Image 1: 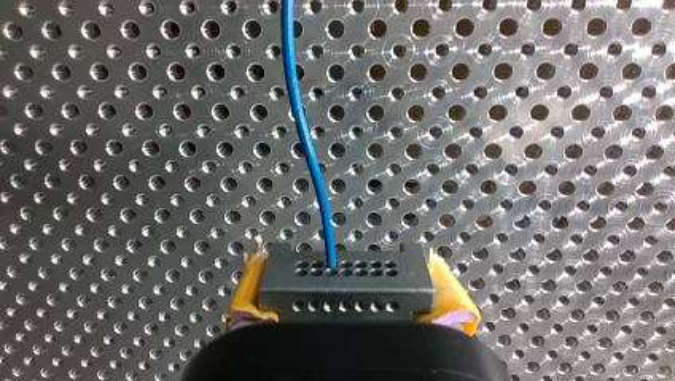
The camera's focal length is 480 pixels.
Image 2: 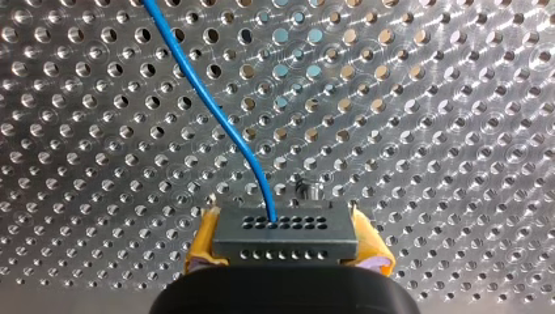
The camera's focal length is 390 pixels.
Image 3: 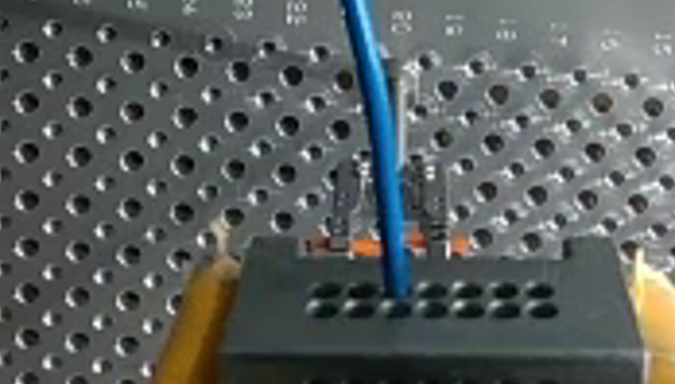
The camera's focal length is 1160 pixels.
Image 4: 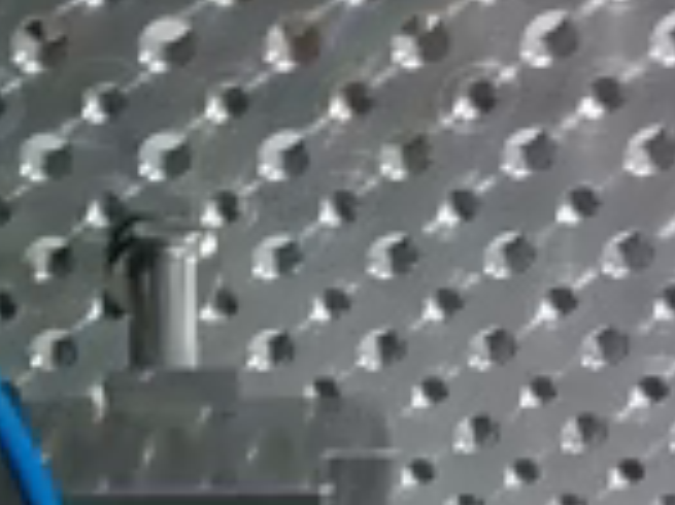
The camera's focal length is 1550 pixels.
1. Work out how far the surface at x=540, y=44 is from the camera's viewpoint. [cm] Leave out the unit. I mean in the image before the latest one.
43.8
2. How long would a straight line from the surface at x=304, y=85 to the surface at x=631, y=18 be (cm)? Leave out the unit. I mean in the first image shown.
15.4
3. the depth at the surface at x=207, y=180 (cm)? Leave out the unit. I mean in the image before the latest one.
46.3
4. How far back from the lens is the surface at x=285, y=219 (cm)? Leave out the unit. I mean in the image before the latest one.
47.1
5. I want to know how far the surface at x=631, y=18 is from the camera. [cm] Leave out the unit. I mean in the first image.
21.9
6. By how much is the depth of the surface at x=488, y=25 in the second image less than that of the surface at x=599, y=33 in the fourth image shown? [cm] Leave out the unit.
3.9
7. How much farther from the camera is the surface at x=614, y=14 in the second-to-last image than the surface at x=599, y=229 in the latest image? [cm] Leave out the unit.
15.2
